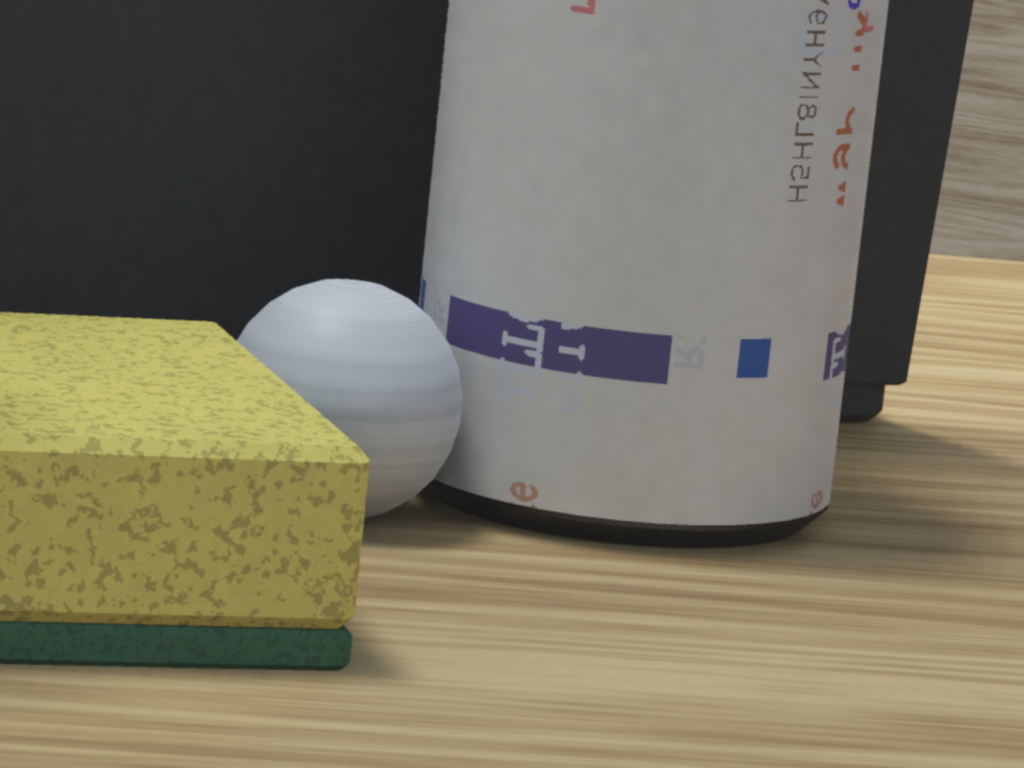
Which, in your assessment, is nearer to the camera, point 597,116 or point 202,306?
point 597,116

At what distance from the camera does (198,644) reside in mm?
605

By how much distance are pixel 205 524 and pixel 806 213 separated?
0.147 metres

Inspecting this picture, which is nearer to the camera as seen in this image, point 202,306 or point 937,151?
point 202,306

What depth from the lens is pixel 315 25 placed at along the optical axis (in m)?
0.749

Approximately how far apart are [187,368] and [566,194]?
7.9 cm

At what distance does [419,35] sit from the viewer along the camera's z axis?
0.760 meters

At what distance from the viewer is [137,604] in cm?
60.1

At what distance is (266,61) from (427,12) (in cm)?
3.2

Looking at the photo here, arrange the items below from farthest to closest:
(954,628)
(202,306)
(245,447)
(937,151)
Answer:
(937,151) > (202,306) > (954,628) > (245,447)

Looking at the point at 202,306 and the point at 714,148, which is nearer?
the point at 714,148

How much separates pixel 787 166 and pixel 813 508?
6.2cm

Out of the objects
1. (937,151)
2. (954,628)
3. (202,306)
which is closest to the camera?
(954,628)

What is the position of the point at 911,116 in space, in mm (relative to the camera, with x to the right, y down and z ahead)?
(77, -51, 819)

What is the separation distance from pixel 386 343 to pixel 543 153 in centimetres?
4.1

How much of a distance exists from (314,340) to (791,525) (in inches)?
3.54

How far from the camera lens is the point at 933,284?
3.358ft

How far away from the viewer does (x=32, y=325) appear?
674mm

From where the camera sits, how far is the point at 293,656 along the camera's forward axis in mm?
609

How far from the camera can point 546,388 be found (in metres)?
0.704

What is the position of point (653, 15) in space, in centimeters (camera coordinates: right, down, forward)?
(2.3, -5.9, 68.9)

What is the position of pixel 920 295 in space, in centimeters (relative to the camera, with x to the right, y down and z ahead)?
(8.0, -1.7, 83.3)

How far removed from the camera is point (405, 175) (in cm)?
76.8
